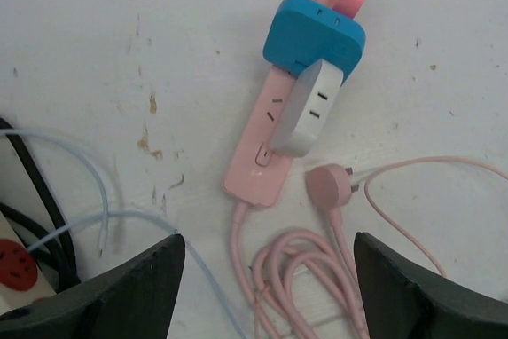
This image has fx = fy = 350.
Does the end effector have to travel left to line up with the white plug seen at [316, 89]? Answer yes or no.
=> No.
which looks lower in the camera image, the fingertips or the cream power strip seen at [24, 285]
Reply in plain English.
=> The cream power strip seen at [24, 285] is lower in the camera image.
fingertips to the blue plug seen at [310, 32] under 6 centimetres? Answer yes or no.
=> No.
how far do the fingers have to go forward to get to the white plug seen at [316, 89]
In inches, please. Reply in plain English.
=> Along the gripper's pointing direction, the white plug seen at [316, 89] lies ahead of the fingertips by 4.1 inches.
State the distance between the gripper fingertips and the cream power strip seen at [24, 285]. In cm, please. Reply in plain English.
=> Straight-line range from the fingertips to the cream power strip seen at [24, 285]: 17.1 centimetres.
